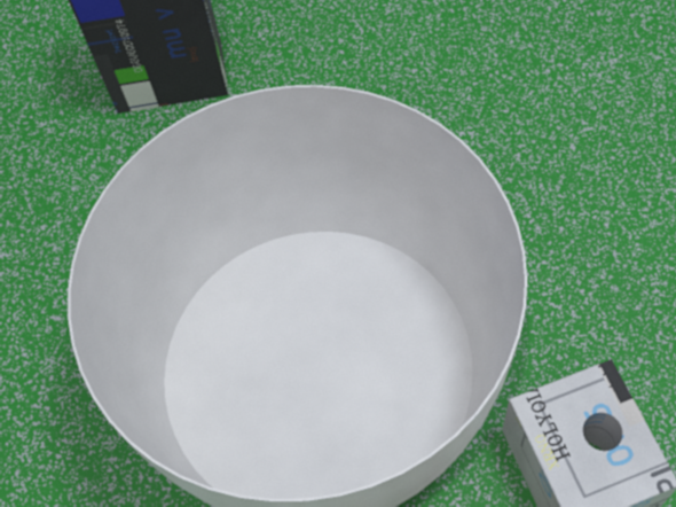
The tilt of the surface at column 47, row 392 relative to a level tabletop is 0 degrees.
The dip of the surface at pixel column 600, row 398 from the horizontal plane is 0 degrees.
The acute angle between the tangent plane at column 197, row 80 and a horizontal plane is 90 degrees.
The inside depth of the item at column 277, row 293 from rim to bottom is 5 in.
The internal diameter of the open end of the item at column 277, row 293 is 9 in.
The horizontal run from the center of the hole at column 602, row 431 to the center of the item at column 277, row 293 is 6 in.
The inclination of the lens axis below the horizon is 63 degrees.
